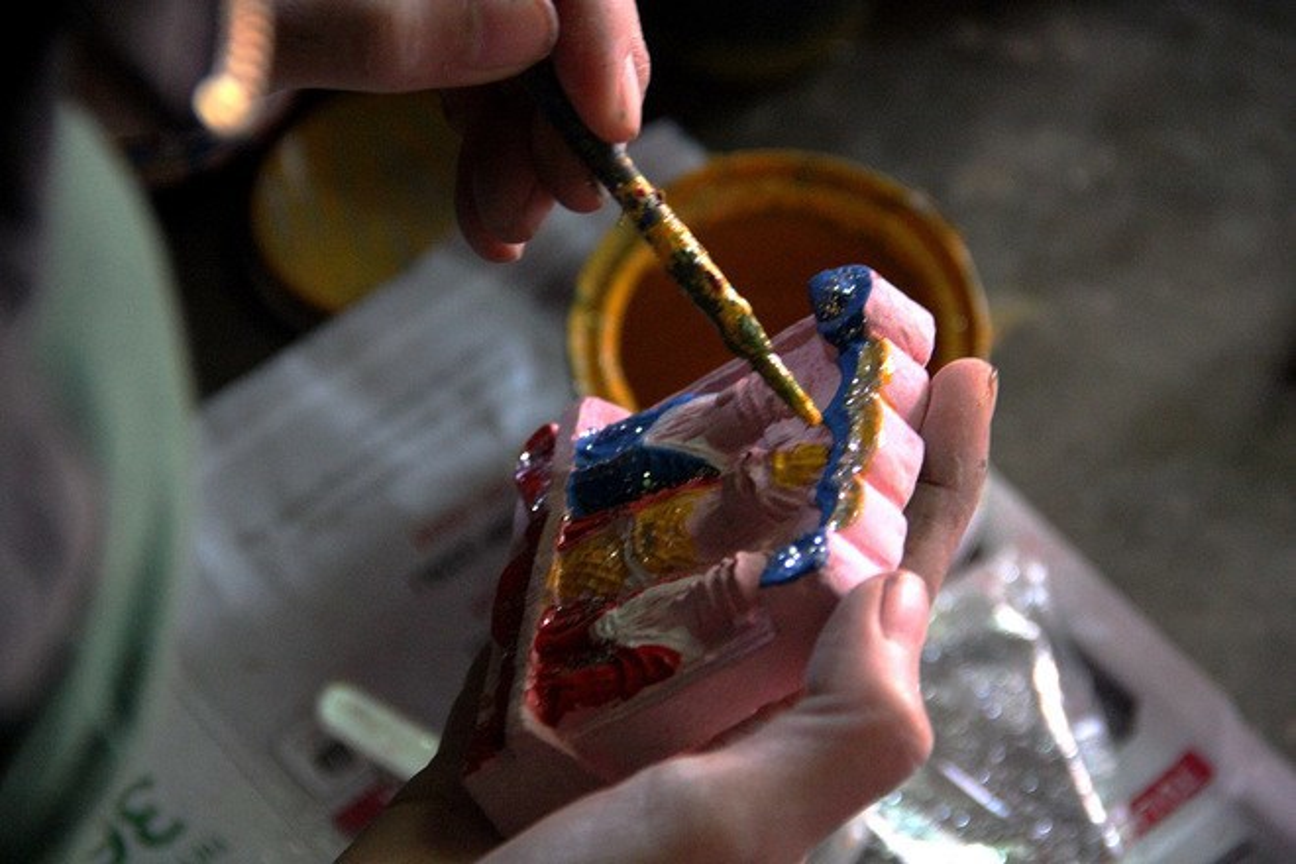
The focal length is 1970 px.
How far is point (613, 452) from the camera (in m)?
0.354
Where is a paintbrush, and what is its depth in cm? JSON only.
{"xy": [672, 242], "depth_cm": 34.2}
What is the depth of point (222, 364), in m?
0.552
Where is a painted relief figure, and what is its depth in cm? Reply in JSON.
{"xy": [694, 550], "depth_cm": 33.7}
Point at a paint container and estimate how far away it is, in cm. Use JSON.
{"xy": [764, 268], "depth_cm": 45.1}
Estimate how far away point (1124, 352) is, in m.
0.557
